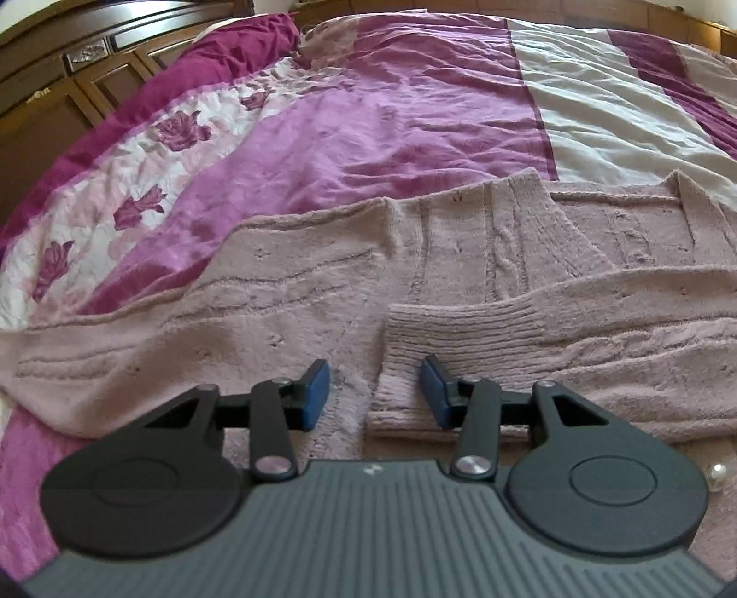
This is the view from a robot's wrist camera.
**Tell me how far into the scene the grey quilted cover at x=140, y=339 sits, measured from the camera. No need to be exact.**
I can't see the grey quilted cover here.

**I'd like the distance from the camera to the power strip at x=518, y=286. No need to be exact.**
I'd need a view that shows the power strip, and this one doesn't.

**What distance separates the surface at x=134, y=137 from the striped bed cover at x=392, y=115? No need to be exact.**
47 cm

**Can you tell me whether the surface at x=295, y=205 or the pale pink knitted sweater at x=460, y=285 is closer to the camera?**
the pale pink knitted sweater at x=460, y=285

